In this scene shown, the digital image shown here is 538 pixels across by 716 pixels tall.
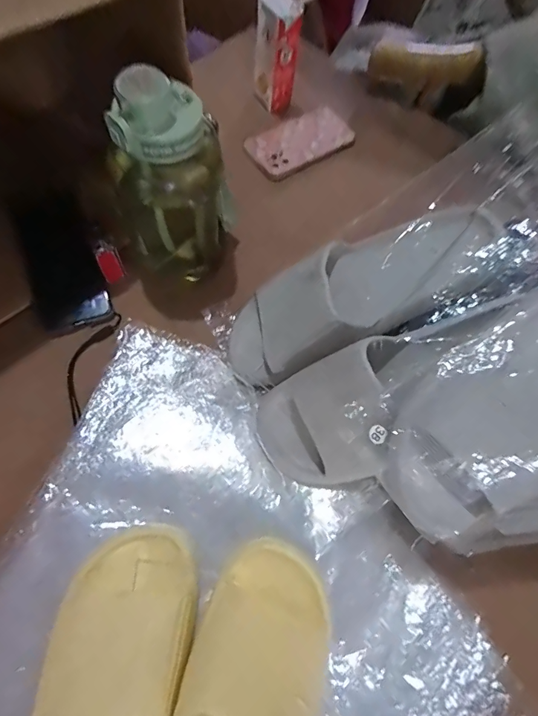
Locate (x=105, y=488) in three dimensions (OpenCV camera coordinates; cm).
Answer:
(-15.3, 12.3, 38.2)

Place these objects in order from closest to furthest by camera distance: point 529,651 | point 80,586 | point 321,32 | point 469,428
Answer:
point 469,428, point 80,586, point 529,651, point 321,32

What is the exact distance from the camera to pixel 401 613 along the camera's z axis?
1.187ft

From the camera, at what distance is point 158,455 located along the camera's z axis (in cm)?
39.7

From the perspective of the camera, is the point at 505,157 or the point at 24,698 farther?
the point at 505,157

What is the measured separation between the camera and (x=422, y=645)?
349 millimetres

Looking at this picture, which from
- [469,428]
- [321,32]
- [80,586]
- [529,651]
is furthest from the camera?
[321,32]

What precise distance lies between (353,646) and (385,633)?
0.102ft

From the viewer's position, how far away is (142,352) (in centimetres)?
45.1

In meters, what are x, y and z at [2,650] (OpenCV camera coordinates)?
(-0.213, 0.234, 0.326)

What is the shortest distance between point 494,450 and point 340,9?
214.3cm

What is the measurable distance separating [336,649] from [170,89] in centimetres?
48.9

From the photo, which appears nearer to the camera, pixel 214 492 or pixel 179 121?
pixel 179 121

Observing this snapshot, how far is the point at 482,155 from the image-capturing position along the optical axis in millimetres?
398

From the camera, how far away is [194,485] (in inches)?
15.30

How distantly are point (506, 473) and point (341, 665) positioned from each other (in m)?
0.215

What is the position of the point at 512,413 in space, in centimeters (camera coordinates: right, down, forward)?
(17.3, 4.0, 29.0)

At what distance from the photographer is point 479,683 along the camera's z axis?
333 millimetres

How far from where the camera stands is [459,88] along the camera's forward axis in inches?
26.82

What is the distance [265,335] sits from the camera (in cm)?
44.1

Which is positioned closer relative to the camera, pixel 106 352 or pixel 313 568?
pixel 313 568

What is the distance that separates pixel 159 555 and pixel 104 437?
0.124m

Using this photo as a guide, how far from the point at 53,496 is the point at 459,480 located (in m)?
0.349
